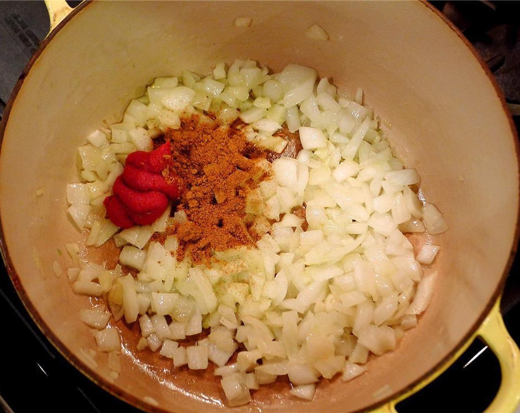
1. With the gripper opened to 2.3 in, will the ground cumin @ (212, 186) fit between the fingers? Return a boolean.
True
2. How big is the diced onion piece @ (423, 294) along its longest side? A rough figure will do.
About 1 in
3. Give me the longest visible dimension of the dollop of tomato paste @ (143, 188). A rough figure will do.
About 2 in
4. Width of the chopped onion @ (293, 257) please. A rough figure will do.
About 8 in
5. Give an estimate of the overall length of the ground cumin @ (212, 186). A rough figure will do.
About 3 in
